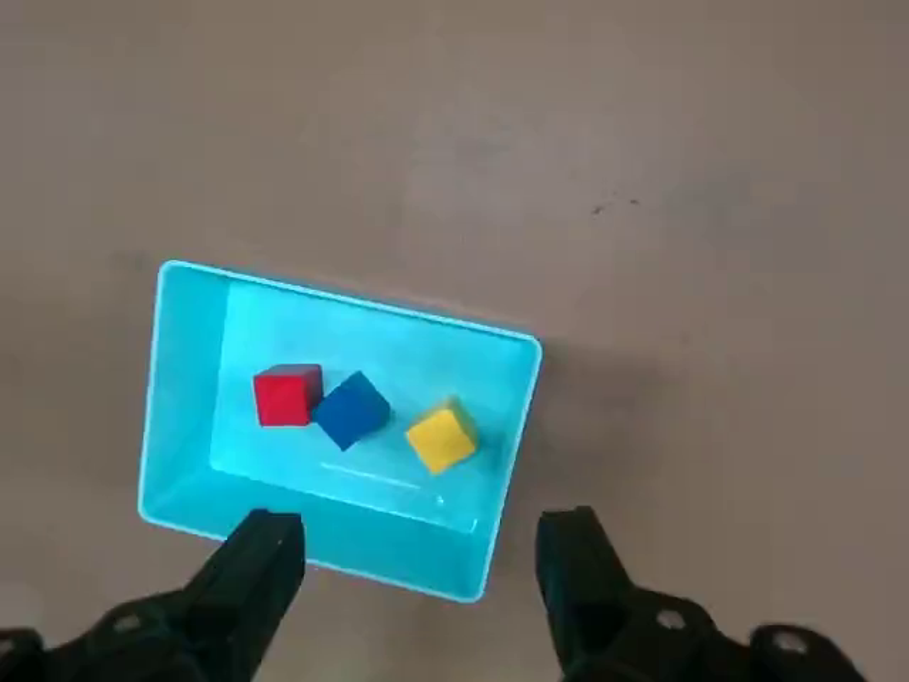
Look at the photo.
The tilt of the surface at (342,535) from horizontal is 86°.
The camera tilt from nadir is 12°.
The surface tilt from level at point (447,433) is 10°.
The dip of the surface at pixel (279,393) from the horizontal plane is 1°.
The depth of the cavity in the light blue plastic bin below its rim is 0.095 meters.
